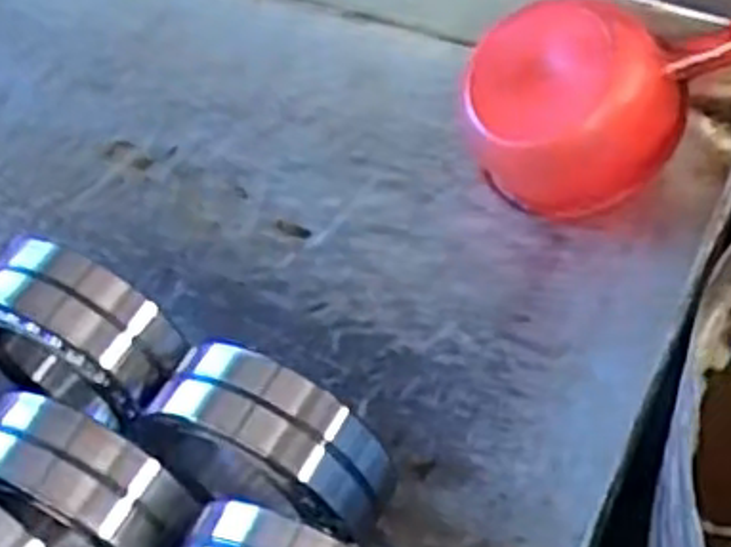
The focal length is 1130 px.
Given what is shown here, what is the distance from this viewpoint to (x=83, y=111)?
1018 millimetres

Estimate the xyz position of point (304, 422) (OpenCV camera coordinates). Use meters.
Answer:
(-0.037, 0.091, 0.690)

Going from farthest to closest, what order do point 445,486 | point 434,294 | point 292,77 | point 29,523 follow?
point 292,77
point 434,294
point 445,486
point 29,523

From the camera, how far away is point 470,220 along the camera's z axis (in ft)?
3.028

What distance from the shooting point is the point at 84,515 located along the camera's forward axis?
0.681 metres

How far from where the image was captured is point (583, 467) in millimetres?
803

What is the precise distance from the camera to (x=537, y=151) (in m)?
0.870

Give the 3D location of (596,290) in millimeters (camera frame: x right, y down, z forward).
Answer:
(180, 13, 883)

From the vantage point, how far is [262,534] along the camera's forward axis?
0.646m

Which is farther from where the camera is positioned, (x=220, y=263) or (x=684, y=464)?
(x=220, y=263)

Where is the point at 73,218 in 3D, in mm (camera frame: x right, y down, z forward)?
(-244, -46, 939)

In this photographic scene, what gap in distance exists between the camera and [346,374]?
86.1 centimetres

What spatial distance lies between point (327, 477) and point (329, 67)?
46.4 cm

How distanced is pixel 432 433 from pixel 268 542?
213mm

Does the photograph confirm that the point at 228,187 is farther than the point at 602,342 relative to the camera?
Yes

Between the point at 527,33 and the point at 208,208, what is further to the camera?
the point at 208,208

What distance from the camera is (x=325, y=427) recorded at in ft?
2.267

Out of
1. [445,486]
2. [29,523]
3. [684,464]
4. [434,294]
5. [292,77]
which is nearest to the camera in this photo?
[684,464]

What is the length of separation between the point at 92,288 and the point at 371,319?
0.789 ft

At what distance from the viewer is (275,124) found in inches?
39.59

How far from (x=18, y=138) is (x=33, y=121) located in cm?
2.2

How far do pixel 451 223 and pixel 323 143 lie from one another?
0.479 feet

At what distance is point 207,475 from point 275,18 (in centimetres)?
47.9
